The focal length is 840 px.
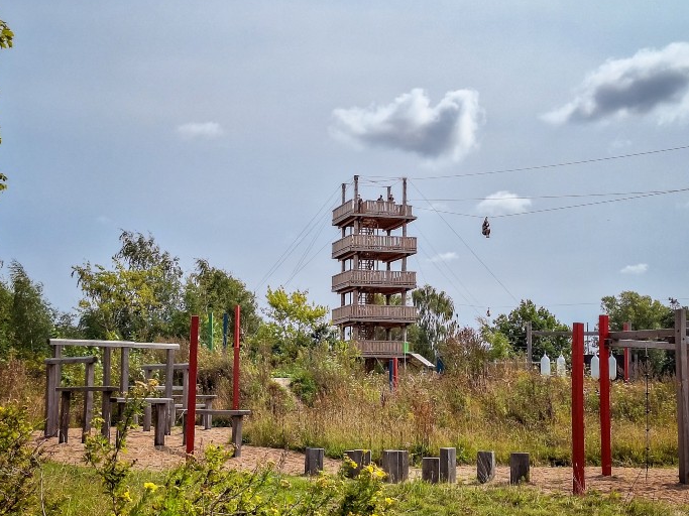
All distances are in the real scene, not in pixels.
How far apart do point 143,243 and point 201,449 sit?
33727 millimetres

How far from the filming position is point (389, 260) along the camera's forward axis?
45.2 metres

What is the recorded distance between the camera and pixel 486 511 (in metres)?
7.51

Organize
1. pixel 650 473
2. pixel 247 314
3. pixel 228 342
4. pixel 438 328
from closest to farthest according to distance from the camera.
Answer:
pixel 650 473
pixel 228 342
pixel 247 314
pixel 438 328

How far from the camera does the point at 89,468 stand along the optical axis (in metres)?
9.11

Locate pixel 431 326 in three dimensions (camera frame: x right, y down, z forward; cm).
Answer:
(634, 498, 6142)

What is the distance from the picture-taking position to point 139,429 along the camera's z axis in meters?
14.7

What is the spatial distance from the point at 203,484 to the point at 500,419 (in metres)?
10.3

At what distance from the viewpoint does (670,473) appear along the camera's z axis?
1087 centimetres

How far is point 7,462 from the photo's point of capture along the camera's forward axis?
17.3 feet

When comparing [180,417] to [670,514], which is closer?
[670,514]

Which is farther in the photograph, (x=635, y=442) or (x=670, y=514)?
(x=635, y=442)

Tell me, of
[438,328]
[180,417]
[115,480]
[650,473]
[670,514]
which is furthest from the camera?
[438,328]

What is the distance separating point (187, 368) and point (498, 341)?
2820cm

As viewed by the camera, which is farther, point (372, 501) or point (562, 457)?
point (562, 457)

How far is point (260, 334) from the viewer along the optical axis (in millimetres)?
33001

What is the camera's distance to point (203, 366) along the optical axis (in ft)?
68.5

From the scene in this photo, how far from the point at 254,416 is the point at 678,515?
7.91 metres

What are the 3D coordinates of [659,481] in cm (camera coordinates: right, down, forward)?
(381, 270, 1009)

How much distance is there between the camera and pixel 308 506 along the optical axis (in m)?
4.48

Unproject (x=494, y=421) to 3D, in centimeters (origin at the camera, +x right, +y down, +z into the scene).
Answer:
(247, 269, 1377)

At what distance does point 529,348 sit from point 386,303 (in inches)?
711

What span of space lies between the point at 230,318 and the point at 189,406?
2534 cm
